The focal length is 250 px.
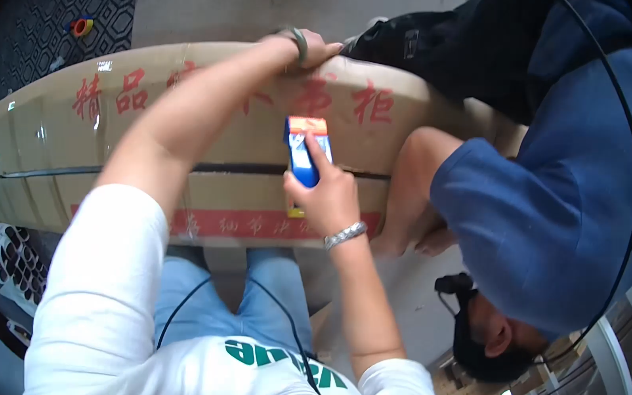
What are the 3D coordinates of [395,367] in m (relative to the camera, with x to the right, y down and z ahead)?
(0.101, 0.211, 0.239)

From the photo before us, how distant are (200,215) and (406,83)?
454mm

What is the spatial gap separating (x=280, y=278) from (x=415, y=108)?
0.454 meters

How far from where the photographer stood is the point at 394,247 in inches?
20.51

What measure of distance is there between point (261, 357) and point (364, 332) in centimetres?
14.6

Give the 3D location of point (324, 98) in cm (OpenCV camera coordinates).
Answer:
(1.3, -15.9, 37.2)

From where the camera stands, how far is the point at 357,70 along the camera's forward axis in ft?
1.181

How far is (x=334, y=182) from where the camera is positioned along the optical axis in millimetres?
303

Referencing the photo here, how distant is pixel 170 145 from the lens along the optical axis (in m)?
0.191

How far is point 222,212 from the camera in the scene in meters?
0.442

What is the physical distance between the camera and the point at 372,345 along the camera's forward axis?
291 millimetres

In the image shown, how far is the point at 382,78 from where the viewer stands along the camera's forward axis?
36.6cm

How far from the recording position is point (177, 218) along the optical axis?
1.409 ft

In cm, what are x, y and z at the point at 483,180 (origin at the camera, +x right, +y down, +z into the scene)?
(18.6, -2.2, 22.5)

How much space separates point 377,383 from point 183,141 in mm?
343

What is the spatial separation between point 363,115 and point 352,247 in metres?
0.228

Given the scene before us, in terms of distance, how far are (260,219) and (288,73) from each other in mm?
272

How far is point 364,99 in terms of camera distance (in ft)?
1.239
